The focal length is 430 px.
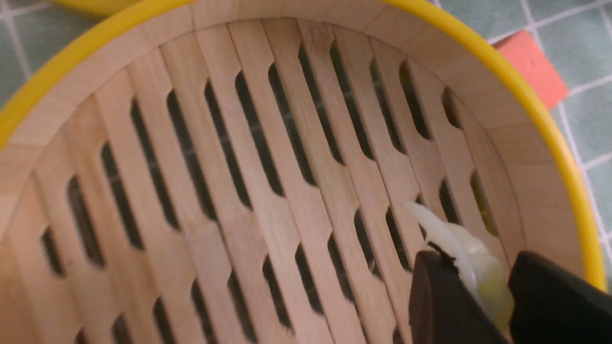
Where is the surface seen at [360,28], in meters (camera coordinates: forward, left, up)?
(0.184, -0.022, 0.063)

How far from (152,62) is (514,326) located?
15.5cm

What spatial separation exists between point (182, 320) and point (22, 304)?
58mm

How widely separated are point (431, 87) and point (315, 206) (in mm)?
74

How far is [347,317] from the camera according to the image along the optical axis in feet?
0.611

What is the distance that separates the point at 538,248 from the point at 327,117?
0.341 ft

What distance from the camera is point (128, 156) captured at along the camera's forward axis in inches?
6.76

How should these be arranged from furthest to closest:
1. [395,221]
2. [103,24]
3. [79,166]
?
1. [395,221]
2. [79,166]
3. [103,24]

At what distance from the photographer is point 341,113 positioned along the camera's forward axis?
0.189 meters

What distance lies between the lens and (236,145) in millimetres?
181

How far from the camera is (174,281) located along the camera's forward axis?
0.172 metres

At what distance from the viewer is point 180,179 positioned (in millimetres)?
176

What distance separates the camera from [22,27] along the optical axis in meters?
0.188

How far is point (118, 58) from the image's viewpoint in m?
0.160

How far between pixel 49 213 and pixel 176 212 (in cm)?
4.5

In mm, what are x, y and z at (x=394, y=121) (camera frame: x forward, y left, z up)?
(192, -38, 25)

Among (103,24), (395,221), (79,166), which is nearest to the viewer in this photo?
(103,24)

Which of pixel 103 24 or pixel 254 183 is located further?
pixel 254 183

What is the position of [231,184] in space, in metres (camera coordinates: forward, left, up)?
(0.180, 0.032, -0.003)

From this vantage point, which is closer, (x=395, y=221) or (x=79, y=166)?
(x=79, y=166)

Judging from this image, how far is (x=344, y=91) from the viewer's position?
192 millimetres

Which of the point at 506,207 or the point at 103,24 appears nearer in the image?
the point at 103,24

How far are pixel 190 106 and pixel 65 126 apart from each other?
46 mm
